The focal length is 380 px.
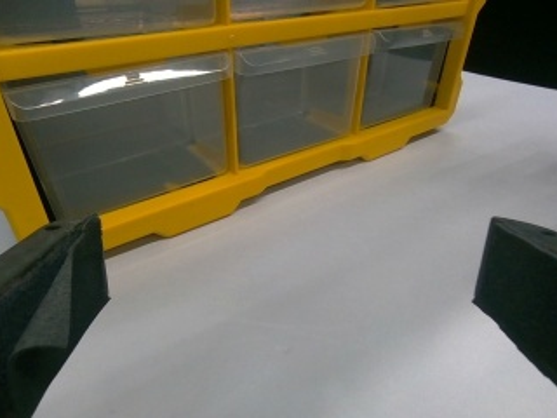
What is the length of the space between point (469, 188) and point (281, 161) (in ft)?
0.492

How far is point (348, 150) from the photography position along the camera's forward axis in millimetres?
319

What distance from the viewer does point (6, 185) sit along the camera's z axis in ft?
0.548

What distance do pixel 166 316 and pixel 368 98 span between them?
0.240 m

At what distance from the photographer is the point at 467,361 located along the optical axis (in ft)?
0.570

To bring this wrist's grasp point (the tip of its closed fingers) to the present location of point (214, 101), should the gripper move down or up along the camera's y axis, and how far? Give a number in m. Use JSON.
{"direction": "up", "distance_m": 0.073}

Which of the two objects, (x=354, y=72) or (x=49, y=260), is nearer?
(x=49, y=260)

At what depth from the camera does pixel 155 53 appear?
7.40 inches

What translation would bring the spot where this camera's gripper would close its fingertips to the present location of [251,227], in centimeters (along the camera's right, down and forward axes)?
(-2.0, 0.5, 14.2)

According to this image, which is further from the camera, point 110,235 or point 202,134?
point 202,134

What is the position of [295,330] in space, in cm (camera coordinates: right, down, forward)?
(0.8, 5.9, 18.4)

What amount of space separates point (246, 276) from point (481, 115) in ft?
1.222

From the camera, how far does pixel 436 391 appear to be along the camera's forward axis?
0.161 metres

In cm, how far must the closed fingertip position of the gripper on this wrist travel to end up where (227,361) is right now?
8.6

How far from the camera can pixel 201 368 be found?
16.5cm

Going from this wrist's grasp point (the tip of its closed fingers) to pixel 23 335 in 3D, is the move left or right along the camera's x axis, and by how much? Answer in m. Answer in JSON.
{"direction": "left", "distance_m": 0.044}

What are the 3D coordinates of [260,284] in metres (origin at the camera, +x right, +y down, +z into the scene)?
(-0.011, 0.042, 0.210)

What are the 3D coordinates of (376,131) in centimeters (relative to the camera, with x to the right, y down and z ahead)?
(8.5, -6.8, 33.7)

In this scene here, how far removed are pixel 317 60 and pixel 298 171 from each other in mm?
82

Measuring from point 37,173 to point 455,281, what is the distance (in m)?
0.233

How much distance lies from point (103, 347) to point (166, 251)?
0.238 feet

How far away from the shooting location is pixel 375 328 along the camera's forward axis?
18.8 centimetres

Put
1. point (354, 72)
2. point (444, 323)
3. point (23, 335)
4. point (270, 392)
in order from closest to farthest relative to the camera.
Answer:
1. point (23, 335)
2. point (270, 392)
3. point (444, 323)
4. point (354, 72)

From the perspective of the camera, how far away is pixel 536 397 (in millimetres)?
160

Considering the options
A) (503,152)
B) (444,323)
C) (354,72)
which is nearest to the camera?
(444,323)

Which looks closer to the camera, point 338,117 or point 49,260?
point 49,260

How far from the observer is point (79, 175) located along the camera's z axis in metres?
0.199
